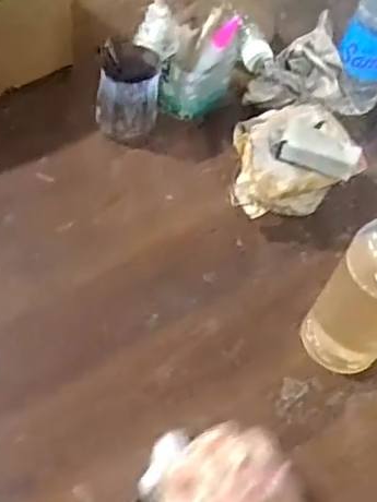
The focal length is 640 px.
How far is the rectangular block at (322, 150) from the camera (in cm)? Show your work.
Edges: (273, 143), (361, 171)
Actual size ≈ 8.2 cm
Apparent size = √((361 − 273)² + (171 − 143)²) = 92 px
Distance from the camera = focal length × actual size / apparent size = 640 × 8.2 / 92 = 57.0 cm
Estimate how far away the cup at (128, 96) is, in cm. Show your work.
Edges: (128, 40), (118, 141)
Actual size ≈ 10.6 cm
Apparent size = √((128 − 118)² + (141 − 40)²) = 101 px
Distance from the camera = focal length × actual size / apparent size = 640 × 10.6 / 101 = 67.2 cm
